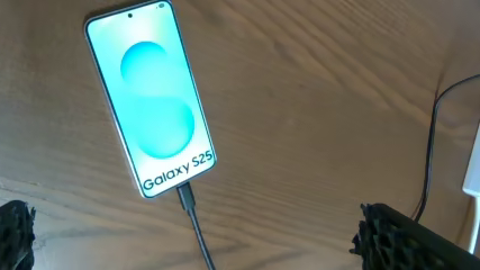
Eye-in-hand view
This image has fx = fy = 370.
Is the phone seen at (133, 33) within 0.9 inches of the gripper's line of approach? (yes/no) No.
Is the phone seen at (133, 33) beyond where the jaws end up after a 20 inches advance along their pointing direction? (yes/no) No.
